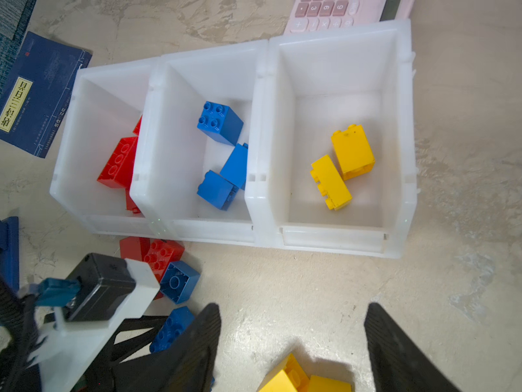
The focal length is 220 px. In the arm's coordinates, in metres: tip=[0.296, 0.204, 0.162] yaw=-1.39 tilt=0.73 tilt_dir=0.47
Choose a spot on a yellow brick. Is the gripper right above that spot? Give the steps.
Yellow brick: pixel (286, 379)
Where the gripper would land: (325, 275)
Gap right in the picture ≈ -0.035 m
Gap up in the picture ≈ -0.080 m
Picture right, in the arm's axes = (cos(yaw), sin(yaw)) = (cos(-1.39), sin(-1.39)) = (0.180, -0.984)
Picture up, in the arm's axes = (-sin(yaw), cos(yaw)) = (0.984, 0.180)
Move = gap right · picture right + gap up · picture up = -0.035 · (0.180, -0.984) + (-0.080) · (0.984, 0.180) = (-0.085, 0.020) m
New position = tip + move = (0.296, 0.204) + (-0.085, 0.020) = (0.211, 0.224) m
Distance to move = √((-0.085)² + 0.020²) = 0.087 m
Lined up (within 0.02 m)? 0.087 ≥ 0.02, so no
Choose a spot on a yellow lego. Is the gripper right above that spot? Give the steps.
Yellow lego: pixel (352, 147)
Where the gripper would land: (325, 275)
Gap right in the picture ≈ 0.035 m
Gap up in the picture ≈ 0.116 m
Picture right, in the arm's axes = (cos(yaw), sin(yaw)) = (cos(-1.39), sin(-1.39)) = (0.180, -0.984)
Picture up, in the arm's axes = (-sin(yaw), cos(yaw)) = (0.984, 0.180)
Move = gap right · picture right + gap up · picture up = 0.035 · (0.180, -0.984) + 0.116 · (0.984, 0.180) = (0.120, -0.014) m
New position = tip + move = (0.296, 0.204) + (0.120, -0.014) = (0.416, 0.190) m
Distance to move = √(0.120² + (-0.014)²) = 0.121 m
Lined up (within 0.02 m)? 0.121 ≥ 0.02, so no
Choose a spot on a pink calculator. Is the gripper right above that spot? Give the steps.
Pink calculator: pixel (314, 15)
Where the gripper would land: (325, 275)
Gap right in the picture ≈ 0.003 m
Gap up in the picture ≈ 0.285 m
Picture right, in the arm's axes = (cos(yaw), sin(yaw)) = (cos(-1.39), sin(-1.39)) = (0.180, -0.984)
Picture up, in the arm's axes = (-sin(yaw), cos(yaw)) = (0.984, 0.180)
Move = gap right · picture right + gap up · picture up = 0.003 · (0.180, -0.984) + 0.285 · (0.984, 0.180) = (0.281, 0.048) m
New position = tip + move = (0.296, 0.204) + (0.281, 0.048) = (0.577, 0.252) m
Distance to move = √(0.281² + 0.048²) = 0.285 m
Lined up (within 0.02 m)? 0.285 ≥ 0.02, so no
